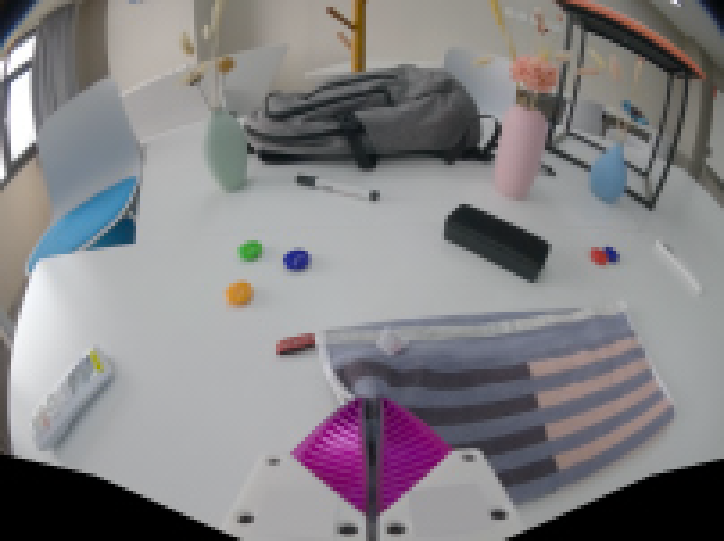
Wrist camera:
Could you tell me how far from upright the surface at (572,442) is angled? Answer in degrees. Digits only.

86

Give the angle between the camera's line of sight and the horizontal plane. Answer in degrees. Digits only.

43

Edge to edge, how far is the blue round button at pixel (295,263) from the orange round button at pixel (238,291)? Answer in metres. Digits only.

0.048

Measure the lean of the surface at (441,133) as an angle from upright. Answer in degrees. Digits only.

3

